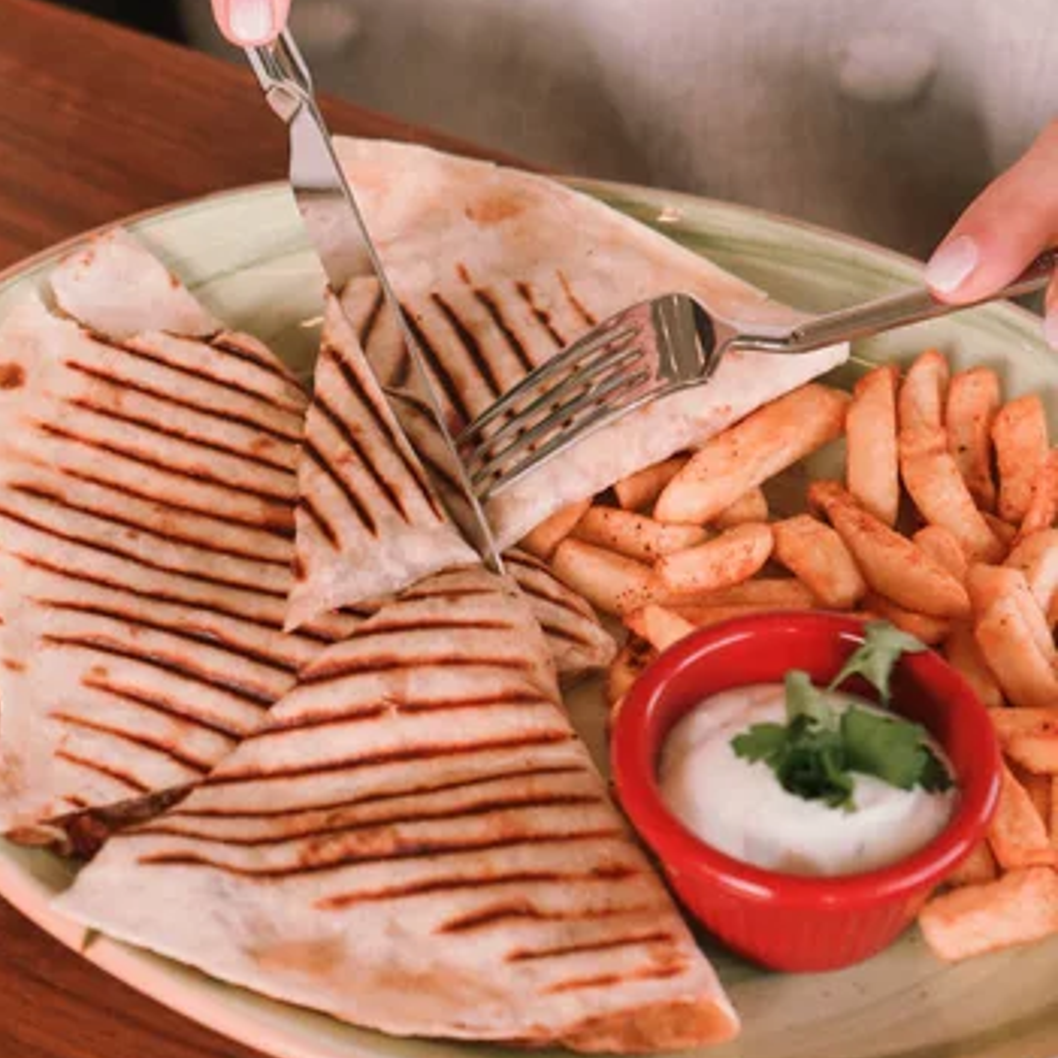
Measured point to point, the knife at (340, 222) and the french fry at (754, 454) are 106 mm apart.
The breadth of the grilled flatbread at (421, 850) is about 115 mm.
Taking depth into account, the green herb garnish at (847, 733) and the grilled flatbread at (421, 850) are 83 mm apart.
